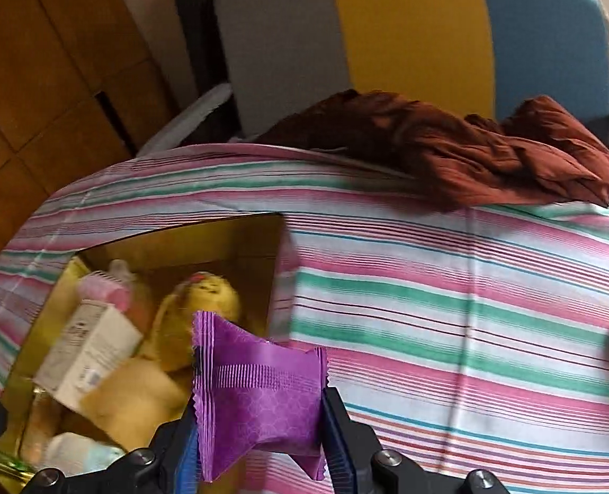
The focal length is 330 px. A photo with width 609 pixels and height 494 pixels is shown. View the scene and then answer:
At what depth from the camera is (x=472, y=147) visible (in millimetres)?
296

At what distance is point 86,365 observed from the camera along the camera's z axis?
0.21m

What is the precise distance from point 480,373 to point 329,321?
124 millimetres

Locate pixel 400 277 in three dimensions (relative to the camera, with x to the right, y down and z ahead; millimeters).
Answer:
(80, 24, 264)

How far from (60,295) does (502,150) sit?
52.6 cm

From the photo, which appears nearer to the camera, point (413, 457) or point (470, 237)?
point (413, 457)

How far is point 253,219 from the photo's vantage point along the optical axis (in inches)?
10.86

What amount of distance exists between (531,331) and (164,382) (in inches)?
11.48

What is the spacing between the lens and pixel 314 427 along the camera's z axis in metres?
0.10

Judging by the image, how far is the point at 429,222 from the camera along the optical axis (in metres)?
0.30

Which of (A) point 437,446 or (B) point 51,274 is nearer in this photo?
(A) point 437,446

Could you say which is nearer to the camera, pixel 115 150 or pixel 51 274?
pixel 51 274

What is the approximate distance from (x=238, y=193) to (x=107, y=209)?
277 millimetres

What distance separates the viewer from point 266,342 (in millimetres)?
102

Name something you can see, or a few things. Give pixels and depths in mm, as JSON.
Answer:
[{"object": "gold box", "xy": [187, 241], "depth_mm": 306}, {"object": "striped tablecloth", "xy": [457, 310], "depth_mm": 233}, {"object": "purple sachet", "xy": [259, 394], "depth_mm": 91}]

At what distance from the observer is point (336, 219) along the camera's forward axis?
1.084 feet

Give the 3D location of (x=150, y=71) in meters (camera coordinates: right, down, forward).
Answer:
(-0.636, -0.818, 1.181)

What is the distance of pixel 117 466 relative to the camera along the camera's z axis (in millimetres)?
57
